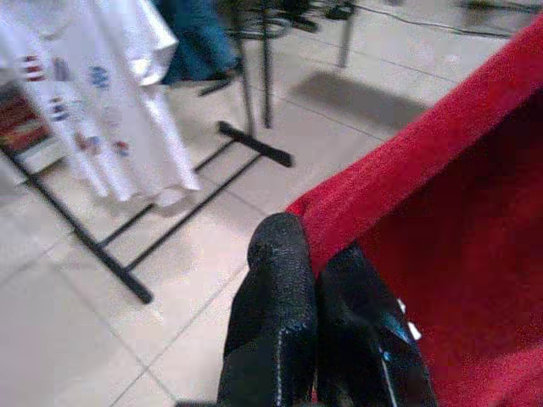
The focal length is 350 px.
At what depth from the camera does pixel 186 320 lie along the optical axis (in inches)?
35.64

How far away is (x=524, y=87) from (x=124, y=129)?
842 mm

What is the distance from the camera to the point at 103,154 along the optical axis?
838 millimetres

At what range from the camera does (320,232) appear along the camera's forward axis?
7.1 centimetres

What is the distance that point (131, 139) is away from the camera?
2.671ft

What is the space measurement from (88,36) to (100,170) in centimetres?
33.0

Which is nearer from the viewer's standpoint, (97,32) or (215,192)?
(97,32)

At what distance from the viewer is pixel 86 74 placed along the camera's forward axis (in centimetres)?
70.1

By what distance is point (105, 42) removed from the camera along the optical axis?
0.646 metres

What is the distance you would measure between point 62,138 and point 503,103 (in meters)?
0.911

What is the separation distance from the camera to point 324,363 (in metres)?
0.063

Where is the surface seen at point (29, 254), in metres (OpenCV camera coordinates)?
(-0.750, 0.156, 1.042)

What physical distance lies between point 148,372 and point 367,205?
93.3 cm

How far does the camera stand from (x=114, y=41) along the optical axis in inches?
25.13

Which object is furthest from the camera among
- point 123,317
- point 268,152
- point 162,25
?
point 268,152

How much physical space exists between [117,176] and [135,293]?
1.045 ft

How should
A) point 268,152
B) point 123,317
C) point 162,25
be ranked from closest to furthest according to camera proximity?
point 162,25 → point 123,317 → point 268,152

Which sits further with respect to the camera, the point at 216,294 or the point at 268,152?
the point at 268,152

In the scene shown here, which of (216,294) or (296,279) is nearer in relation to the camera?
(296,279)

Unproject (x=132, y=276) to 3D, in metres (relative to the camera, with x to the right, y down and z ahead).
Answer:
(-0.396, 0.204, 0.955)

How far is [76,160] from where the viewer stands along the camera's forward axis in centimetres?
83.5

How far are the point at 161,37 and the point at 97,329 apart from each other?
0.736 meters

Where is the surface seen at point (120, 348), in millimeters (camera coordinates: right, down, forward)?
(-393, 367, 869)
